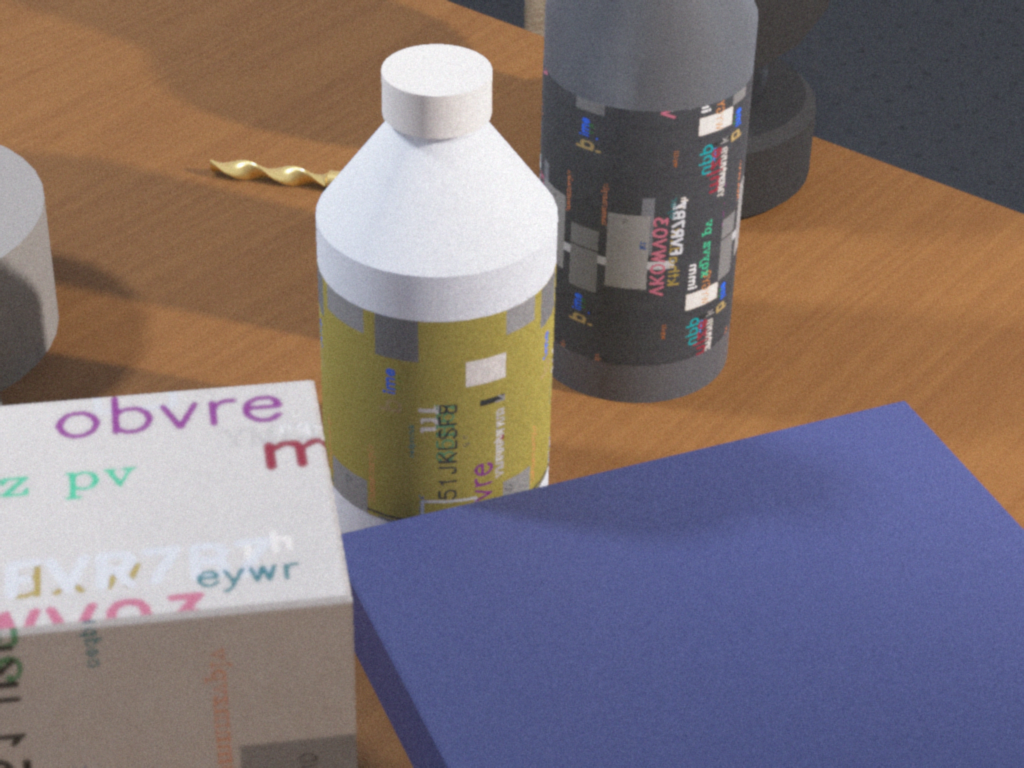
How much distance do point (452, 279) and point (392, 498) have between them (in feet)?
0.26

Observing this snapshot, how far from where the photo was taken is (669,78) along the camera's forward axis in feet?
2.17

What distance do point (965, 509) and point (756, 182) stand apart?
0.673 feet

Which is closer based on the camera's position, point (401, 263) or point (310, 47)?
point (401, 263)

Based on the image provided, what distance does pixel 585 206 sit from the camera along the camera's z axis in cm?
69.4

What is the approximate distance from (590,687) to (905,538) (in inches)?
4.40

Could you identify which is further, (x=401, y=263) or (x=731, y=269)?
(x=731, y=269)

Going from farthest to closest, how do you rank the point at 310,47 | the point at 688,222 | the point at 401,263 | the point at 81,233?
the point at 310,47
the point at 81,233
the point at 688,222
the point at 401,263

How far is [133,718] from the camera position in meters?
0.32

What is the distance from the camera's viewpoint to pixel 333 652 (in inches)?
12.63

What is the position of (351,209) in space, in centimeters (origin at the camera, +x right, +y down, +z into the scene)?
(-4.4, -4.8, 61.2)

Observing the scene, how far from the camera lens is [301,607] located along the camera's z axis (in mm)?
315

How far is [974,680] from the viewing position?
1.929 ft

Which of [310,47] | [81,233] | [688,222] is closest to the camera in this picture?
[688,222]

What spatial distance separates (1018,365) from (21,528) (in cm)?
49.2

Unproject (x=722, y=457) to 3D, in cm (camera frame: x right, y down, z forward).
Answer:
(6.3, 2.2, 66.5)

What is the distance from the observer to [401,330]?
61.4cm

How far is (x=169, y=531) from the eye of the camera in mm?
327

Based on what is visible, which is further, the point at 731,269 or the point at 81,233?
the point at 81,233

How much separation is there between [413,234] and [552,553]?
0.10 m

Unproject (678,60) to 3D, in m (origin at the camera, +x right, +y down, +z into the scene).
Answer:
(0.049, -0.096, 0.659)

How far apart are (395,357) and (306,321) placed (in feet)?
0.50

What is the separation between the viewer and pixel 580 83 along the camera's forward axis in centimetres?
67.2
